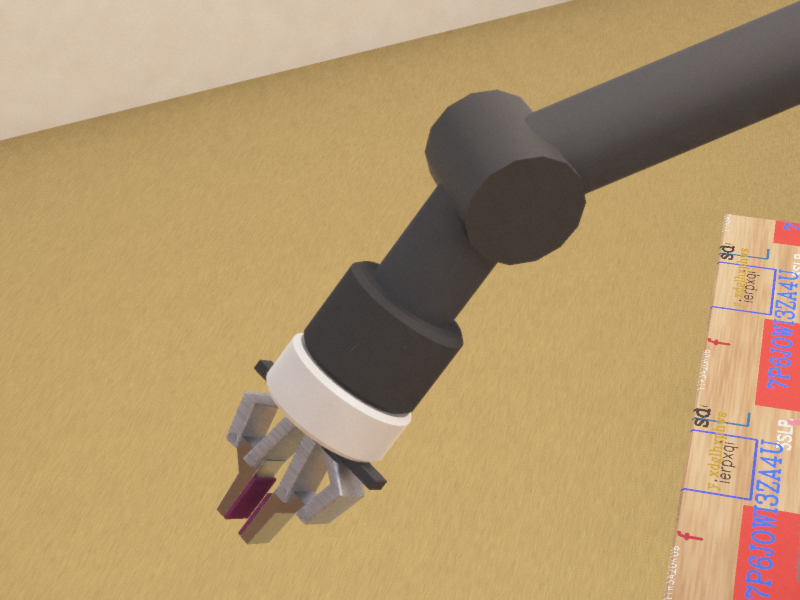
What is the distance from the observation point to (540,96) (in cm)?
312.5

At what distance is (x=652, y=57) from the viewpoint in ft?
10.663

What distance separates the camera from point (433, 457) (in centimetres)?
228.7

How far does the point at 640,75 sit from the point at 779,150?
92.65 inches

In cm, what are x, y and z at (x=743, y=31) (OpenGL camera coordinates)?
(14.9, 11.7, -68.8)

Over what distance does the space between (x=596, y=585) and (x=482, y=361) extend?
0.488 meters

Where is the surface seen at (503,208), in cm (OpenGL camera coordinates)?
(4.4, 3.9, -67.3)

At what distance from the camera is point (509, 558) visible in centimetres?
212.5

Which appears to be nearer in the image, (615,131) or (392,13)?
(615,131)

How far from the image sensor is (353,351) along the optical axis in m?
0.695

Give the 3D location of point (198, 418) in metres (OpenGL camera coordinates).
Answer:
(-0.301, -0.177, -2.359)

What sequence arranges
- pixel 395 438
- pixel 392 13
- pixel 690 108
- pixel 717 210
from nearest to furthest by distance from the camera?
pixel 690 108 < pixel 395 438 < pixel 717 210 < pixel 392 13

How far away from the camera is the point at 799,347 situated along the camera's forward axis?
1179 mm

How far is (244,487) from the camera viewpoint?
74.2 cm

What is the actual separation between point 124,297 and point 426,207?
1960mm

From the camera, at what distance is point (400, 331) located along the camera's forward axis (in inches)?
27.13

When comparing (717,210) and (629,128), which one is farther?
(717,210)

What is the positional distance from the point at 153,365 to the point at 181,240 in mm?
342

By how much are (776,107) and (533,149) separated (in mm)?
112

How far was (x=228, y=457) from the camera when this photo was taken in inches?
90.16

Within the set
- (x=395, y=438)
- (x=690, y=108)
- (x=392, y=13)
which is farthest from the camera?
(x=392, y=13)

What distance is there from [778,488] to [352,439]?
1.484 feet
